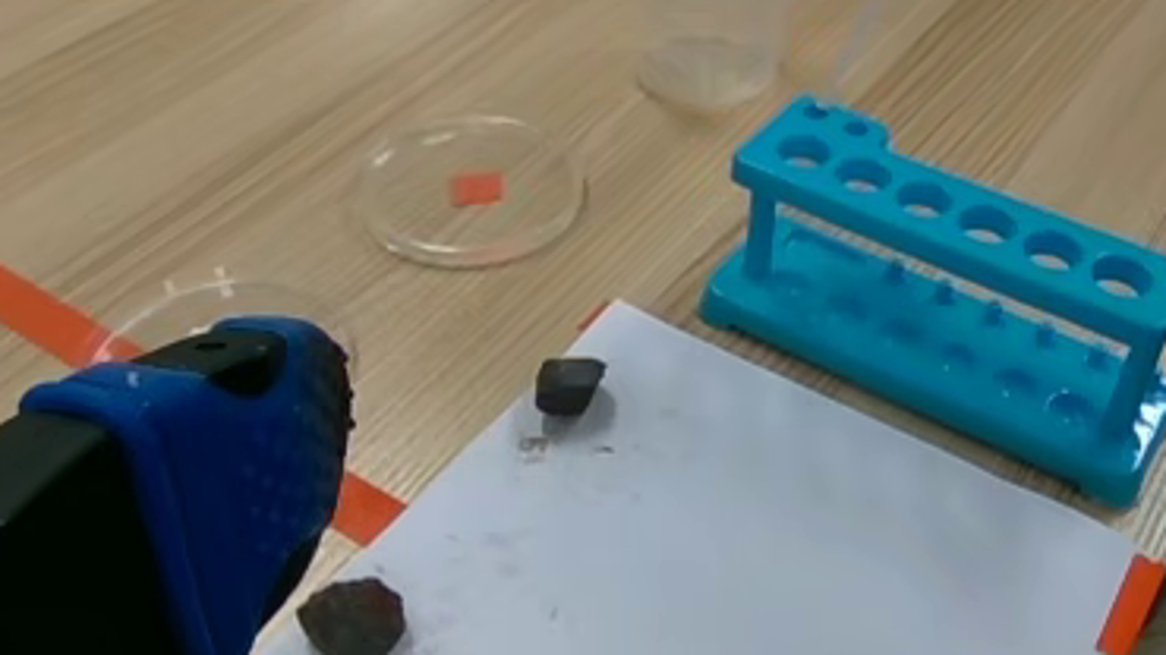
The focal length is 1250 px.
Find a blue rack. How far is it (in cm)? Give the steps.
Pixel: (1079, 401)
Edges: (902, 402), (997, 192)
Apparent size = sqrt((997 - 902)^2 + (402 - 192)^2) = 230 px
Real size: about 7.8 cm
Distance from the camera = focal length * real size / apparent size = 1250 * 7.8 / 230 = 42.4 cm
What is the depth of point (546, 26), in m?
0.599
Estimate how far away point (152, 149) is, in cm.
51.7
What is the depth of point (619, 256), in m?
0.483
